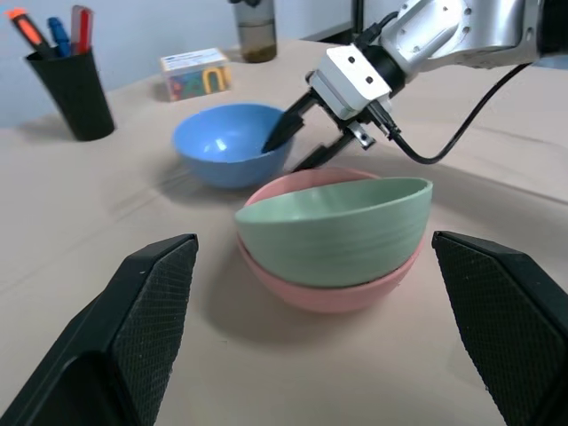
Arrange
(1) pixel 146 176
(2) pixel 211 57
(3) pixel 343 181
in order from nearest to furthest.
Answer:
(3) pixel 343 181 → (1) pixel 146 176 → (2) pixel 211 57

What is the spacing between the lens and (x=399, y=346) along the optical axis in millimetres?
235

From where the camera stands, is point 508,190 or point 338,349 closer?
point 338,349

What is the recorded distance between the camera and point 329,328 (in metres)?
0.251

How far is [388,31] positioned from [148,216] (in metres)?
0.292

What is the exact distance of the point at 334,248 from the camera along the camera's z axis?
188 millimetres

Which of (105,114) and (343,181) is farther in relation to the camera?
(105,114)

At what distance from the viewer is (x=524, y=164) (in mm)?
389

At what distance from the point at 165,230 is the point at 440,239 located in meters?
0.303

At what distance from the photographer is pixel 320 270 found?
19.9 centimetres

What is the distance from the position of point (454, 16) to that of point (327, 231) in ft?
0.704

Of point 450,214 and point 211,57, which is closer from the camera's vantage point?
point 450,214

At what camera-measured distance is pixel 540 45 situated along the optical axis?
0.849 feet

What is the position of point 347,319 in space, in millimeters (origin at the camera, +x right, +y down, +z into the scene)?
(47, 76, 255)

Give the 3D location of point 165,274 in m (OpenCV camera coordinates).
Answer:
(-0.026, 0.013, 0.078)

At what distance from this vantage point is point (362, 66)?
0.921ft

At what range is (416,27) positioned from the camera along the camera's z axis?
0.276 metres

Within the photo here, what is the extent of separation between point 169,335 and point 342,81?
249 millimetres

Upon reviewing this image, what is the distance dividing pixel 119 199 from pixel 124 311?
1.268 feet

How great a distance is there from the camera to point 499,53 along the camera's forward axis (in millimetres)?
276

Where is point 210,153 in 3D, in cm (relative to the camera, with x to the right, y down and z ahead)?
(-9.0, -7.6, 43.4)

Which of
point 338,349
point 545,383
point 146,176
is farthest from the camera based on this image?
point 146,176
